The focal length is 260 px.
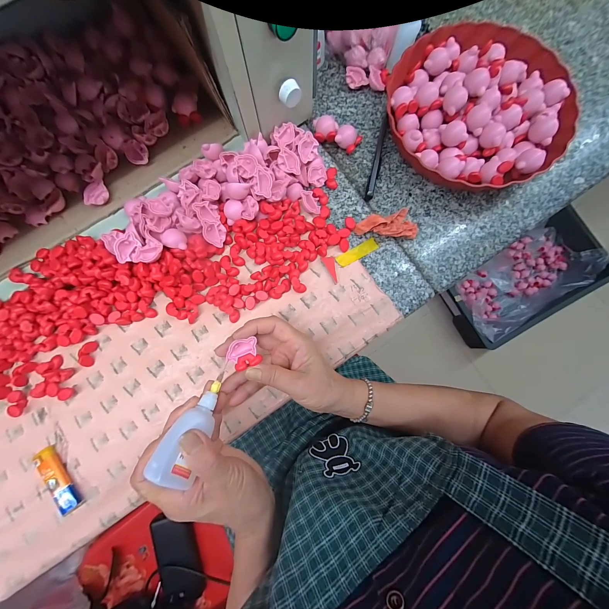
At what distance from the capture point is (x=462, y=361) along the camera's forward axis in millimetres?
1093

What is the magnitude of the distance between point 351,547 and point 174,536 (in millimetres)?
527

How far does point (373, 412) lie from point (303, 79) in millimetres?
422

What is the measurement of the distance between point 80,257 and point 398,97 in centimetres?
47.6

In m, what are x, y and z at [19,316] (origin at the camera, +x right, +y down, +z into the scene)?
(-0.361, 0.015, 0.329)

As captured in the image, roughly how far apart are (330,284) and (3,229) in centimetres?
44.3

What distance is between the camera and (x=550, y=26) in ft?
1.438

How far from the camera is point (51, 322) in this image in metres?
0.330

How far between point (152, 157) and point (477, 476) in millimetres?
508

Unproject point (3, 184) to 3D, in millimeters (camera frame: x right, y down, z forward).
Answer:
(-400, -159, 346)

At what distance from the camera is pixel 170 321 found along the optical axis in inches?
13.50

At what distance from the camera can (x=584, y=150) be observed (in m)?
0.394

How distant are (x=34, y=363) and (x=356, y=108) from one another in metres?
0.581

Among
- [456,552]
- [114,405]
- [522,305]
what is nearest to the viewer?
[456,552]

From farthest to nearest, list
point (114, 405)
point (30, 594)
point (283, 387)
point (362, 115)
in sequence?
1. point (30, 594)
2. point (362, 115)
3. point (114, 405)
4. point (283, 387)

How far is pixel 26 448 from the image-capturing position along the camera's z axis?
0.323m

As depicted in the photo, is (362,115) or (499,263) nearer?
(362,115)

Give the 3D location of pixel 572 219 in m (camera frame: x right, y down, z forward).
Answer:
(1.118, -0.354, 1.084)

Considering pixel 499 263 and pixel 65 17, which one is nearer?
pixel 65 17

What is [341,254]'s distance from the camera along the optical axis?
35.8 cm

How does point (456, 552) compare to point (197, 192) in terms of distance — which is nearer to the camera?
point (456, 552)

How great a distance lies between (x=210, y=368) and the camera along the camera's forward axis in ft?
1.102

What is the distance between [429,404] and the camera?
316 mm
